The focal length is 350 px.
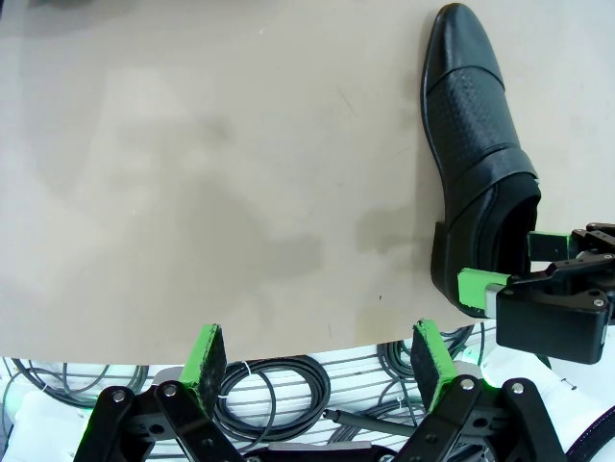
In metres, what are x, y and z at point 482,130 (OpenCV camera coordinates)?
(0.132, -0.078, 0.229)

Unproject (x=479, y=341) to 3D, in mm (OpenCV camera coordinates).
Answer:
(312, 192, 555)

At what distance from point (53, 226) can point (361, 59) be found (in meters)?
0.289

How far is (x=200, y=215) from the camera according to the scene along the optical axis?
10.24 inches

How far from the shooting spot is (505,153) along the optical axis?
218 millimetres

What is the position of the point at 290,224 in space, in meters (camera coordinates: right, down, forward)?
(-0.013, -0.008, 0.279)

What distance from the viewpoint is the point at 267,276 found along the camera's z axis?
285 mm

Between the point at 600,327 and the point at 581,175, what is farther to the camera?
the point at 581,175

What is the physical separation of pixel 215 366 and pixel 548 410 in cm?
56.4

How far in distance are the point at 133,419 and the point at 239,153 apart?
0.207m

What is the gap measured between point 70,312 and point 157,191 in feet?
0.456

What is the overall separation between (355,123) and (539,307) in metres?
0.195

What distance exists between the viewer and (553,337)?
0.445 feet

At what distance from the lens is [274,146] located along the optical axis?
0.260 m

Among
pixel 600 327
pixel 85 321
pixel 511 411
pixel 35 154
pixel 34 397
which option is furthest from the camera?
pixel 34 397

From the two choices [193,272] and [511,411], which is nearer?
[511,411]

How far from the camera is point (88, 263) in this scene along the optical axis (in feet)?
0.812

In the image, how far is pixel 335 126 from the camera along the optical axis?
0.267 meters

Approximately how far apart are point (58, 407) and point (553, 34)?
85.5cm

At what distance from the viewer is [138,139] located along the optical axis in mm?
235

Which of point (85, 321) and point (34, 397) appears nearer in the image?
point (85, 321)

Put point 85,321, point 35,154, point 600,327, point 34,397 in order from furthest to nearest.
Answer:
point 34,397, point 85,321, point 35,154, point 600,327

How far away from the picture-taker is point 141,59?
0.219 m
